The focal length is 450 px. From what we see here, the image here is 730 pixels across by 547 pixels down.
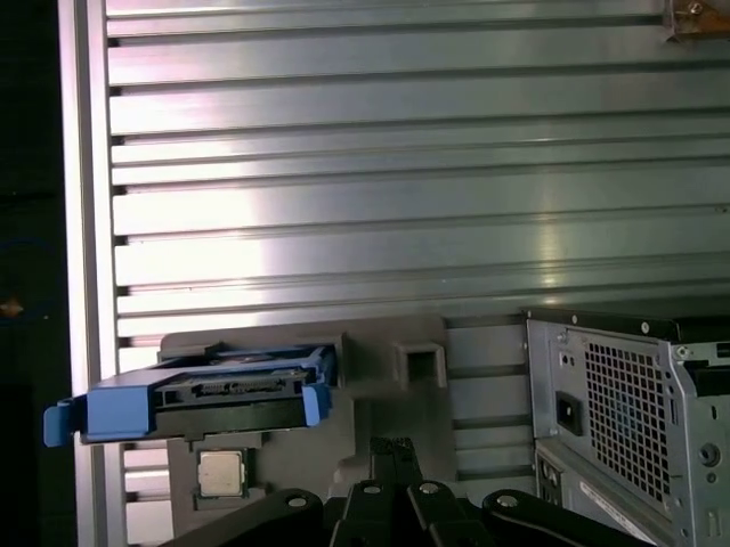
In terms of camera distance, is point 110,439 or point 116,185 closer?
point 110,439

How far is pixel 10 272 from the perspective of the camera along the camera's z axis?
1.123 m

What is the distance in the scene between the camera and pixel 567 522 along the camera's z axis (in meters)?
0.098

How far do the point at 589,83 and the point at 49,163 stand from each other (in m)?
1.264

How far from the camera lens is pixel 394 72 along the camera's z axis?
0.358 meters

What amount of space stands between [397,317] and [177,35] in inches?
11.16

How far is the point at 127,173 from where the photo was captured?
35.1 centimetres

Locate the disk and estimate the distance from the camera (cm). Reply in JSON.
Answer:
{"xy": [218, 393], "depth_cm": 19.8}

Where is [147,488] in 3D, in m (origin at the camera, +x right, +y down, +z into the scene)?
(-0.167, 0.162, 0.343)

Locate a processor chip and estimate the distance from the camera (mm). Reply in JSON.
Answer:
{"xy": [219, 470], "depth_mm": 325}

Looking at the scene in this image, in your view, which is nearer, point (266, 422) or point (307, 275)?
point (266, 422)

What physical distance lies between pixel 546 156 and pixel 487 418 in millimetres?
214

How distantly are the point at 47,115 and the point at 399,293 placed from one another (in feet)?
4.057

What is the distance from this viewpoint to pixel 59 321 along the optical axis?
1118 mm

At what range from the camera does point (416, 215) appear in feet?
1.166

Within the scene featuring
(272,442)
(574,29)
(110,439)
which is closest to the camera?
(110,439)

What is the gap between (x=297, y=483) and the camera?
1.109 ft

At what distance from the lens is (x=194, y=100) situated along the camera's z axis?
0.354m

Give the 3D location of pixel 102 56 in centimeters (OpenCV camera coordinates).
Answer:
(-20.8, -17.6, 35.3)
